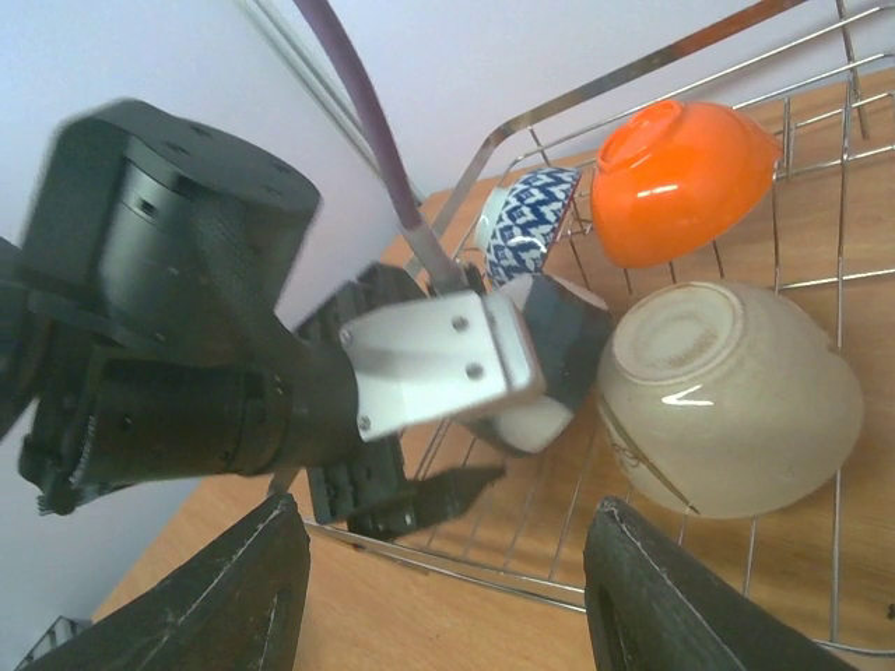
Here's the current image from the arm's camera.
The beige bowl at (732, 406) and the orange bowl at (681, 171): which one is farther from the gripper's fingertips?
the orange bowl
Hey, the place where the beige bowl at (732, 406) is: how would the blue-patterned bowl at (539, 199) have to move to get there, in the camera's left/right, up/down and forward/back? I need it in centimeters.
4.3 centimeters right, 11.7 centimeters down and 16.7 centimeters back
